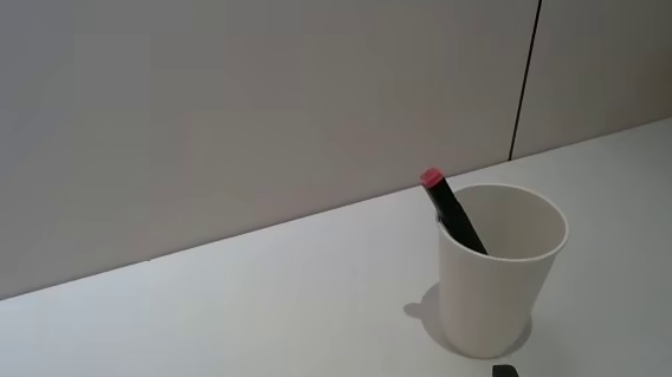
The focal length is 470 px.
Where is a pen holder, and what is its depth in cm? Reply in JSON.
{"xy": [489, 292], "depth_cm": 30.3}
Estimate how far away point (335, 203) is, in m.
0.519
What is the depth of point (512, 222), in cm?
35.0
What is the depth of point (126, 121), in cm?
37.4
